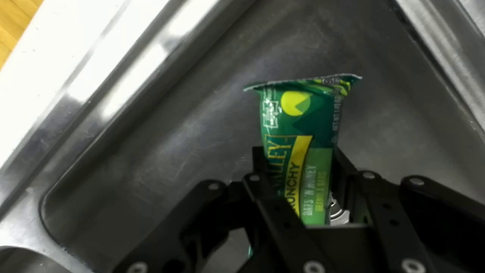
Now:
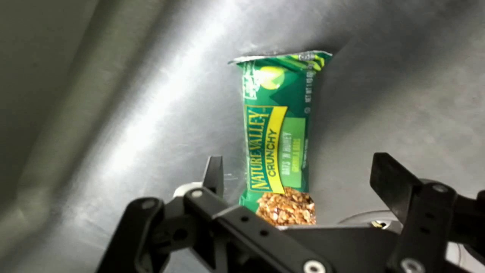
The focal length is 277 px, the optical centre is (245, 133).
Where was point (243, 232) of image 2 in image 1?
on the gripper
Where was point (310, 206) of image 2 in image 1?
hidden
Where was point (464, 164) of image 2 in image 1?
[371, 158]
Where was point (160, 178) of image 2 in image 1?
[196, 156]
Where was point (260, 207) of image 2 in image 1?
hidden
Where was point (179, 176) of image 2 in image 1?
[208, 156]
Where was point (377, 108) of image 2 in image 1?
hidden
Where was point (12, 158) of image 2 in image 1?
[119, 134]
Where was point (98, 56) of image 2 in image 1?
[181, 81]
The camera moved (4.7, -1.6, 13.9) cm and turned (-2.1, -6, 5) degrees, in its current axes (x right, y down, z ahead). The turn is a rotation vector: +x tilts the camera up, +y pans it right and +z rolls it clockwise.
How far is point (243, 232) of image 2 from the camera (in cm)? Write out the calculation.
Match in image 1: it moves with the camera, so can't triangulate
Estimated depth ≈ 8.3 cm
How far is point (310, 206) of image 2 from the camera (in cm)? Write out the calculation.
Match in image 1: hidden, so can't triangulate
Estimated depth ≈ 20.2 cm
